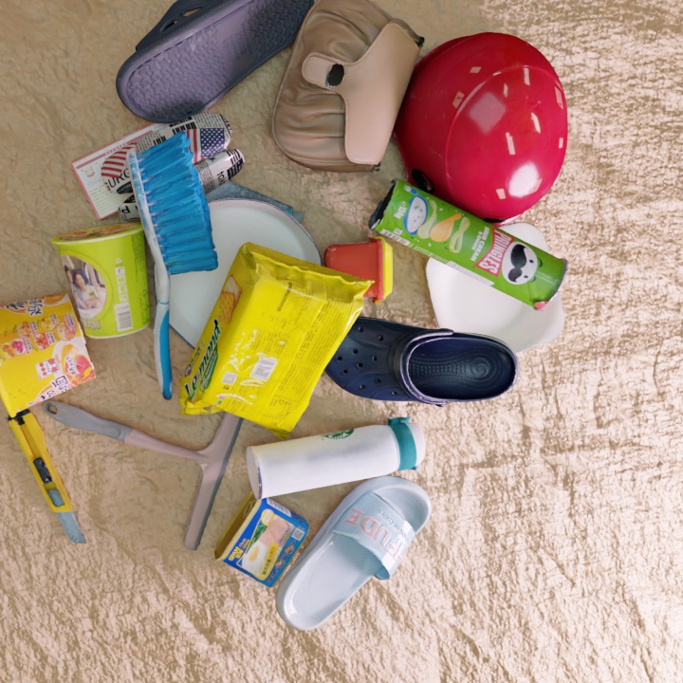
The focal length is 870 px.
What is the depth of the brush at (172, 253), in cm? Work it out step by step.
Edges: (137, 153), (169, 399)
Physical size parallel to the image plane: about 28.9 cm
Size in pixels = sqrt((169 - 137)^2 + (399 - 153)^2) = 248 px
Depth = focal length * physical size / size in pixels = 870 * 28.9 / 248 = 101.4 cm
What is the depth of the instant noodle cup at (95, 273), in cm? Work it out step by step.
Edges: (95, 226), (119, 336)
Physical size parallel to the image plane: about 13.5 cm
Size in pixels = sqrt((119 - 95)^2 + (336 - 226)^2) = 113 px
Depth = focal length * physical size / size in pixels = 870 * 13.5 / 113 = 103.9 cm
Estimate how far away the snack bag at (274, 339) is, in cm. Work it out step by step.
Edges: (308, 261), (239, 417)
Physical size parallel to the image plane: about 20.1 cm
Size in pixels = sqrt((308 - 239)^2 + (417 - 261)^2) = 171 px
Depth = focal length * physical size / size in pixels = 870 * 20.1 / 171 = 102.3 cm
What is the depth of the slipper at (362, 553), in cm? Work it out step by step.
Edges: (407, 479), (297, 629)
Physical size parallel to the image plane: about 23.5 cm
Size in pixels = sqrt((407 - 297)^2 + (629 - 479)^2) = 186 px
Depth = focal length * physical size / size in pixels = 870 * 23.5 / 186 = 109.9 cm
